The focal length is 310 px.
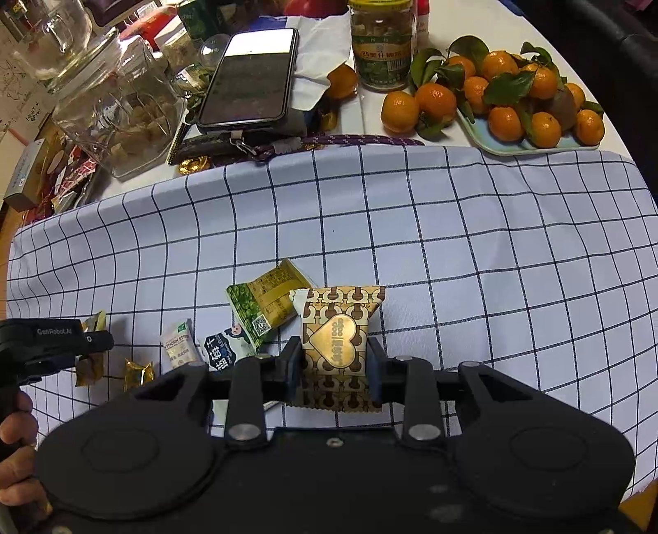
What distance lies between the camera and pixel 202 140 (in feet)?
0.960

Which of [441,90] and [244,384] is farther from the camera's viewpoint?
[441,90]

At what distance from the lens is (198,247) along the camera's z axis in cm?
28.0

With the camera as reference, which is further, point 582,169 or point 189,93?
point 189,93

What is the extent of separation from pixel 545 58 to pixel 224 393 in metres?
0.374

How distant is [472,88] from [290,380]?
1.035 ft

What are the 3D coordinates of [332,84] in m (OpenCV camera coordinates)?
(-0.004, -0.188, 0.267)

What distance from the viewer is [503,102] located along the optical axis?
23.6 centimetres

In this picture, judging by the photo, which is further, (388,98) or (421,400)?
(388,98)

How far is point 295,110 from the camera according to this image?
240mm

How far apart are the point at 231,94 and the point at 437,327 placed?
263 mm

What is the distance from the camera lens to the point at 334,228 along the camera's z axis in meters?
0.265

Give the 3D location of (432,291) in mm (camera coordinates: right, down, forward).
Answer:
(76, 15, 234)

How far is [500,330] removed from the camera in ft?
0.702

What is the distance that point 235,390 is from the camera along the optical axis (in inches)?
2.90

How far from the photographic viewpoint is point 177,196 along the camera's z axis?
0.869ft

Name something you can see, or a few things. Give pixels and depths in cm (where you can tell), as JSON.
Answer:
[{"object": "brown heart-print packet", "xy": [339, 325], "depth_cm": 13.9}, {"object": "phone", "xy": [251, 78], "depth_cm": 23.5}, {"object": "glass jar", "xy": [119, 111]}, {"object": "blue-and-white packet", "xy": [226, 349], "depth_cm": 21.7}, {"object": "checked cloth", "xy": [473, 230], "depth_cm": 24.3}, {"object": "green-and-yellow packet", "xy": [263, 304], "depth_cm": 22.1}]

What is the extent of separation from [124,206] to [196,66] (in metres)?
0.237
